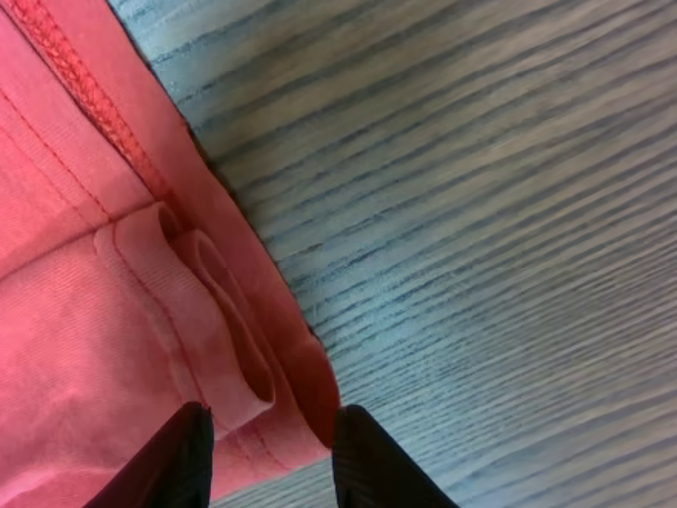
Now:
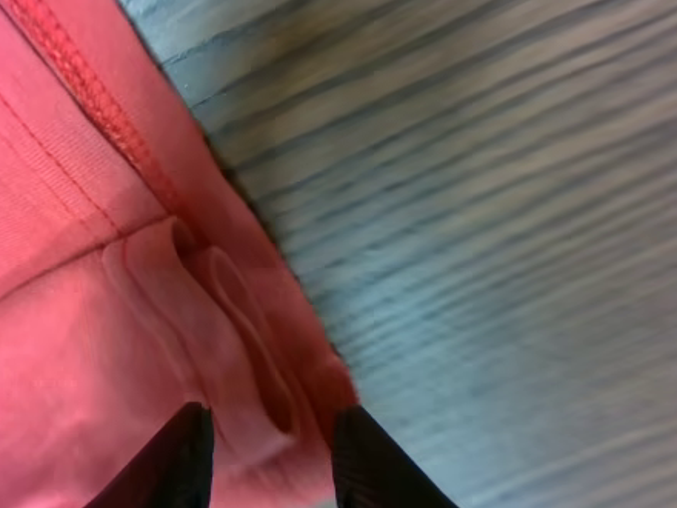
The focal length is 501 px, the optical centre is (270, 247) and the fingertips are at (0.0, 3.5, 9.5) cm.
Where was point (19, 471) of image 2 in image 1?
[13, 446]
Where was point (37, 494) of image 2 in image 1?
[31, 467]
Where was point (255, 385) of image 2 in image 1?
[236, 358]
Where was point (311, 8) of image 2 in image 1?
[286, 12]
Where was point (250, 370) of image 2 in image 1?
[231, 344]
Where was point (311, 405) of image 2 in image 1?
[289, 381]
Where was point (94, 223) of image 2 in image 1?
[86, 210]
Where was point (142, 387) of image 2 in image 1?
[130, 361]
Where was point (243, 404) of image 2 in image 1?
[225, 374]
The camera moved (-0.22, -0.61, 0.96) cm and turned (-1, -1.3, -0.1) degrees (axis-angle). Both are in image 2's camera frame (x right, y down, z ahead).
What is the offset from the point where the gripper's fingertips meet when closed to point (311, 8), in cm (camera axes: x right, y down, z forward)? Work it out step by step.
In image 1: (286, 12)
Lens distortion: small
Corrected for the turn = (286, 12) rotated by (1, 1.3, 0.1) degrees = (298, 1)
Parallax in x = 298 - 311 = -13 px
Pixels from centre = 298 - 270 = 28 px
Depth = (focal length * move right - pixels from centre * move ahead) / parallax = (501 * (-0.22) - 28 * 0.96) / (-13) = (-110.22 - 26.88) / (-13) = -137.1 / (-13) = 10.5 cm
Right of the camera = (x - centre x) * depth / focal length = (311 - 270) * 10.5 / 501 = 0.9 cm
Down from the camera = (y - centre y) * depth / focal length = (8 - 247) * 10.5 / 501 = -5.0 cm
Offset = (right, down, depth) - fingertips = (0.9, -5.0, 10.5) - (0.0, 3.5, 9.5) = (0.9, -8.5, 1.0) cm
Between the fingers? no
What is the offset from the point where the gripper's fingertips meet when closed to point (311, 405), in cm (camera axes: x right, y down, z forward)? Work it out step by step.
In image 1: (289, 381)
Lens distortion: small
Corrected for the turn = (289, 381) rotated by (1, 1.3, 0.1) degrees = (300, 372)
Parallax in y = 372 - 405 = -33 px
Pixels from centre = 372 - 247 = 125 px
Depth = (focal length * move down - pixels from centre * move ahead) / parallax = (501 * (-0.61) - 125 * 0.96) / (-33) = (-305.61 - 120) / (-33) = -425.61 / (-33) = 12.9 cm
Right of the camera = (x - centre x) * depth / focal length = (311 - 270) * 12.9 / 501 = 1.1 cm
Down from the camera = (y - centre y) * depth / focal length = (405 - 247) * 12.9 / 501 = 4.1 cm
Offset = (right, down, depth) - fingertips = (1.1, 4.1, 12.9) - (0.0, 3.5, 9.5) = (1.1, 0.6, 3.4) cm
Between the fingers? no
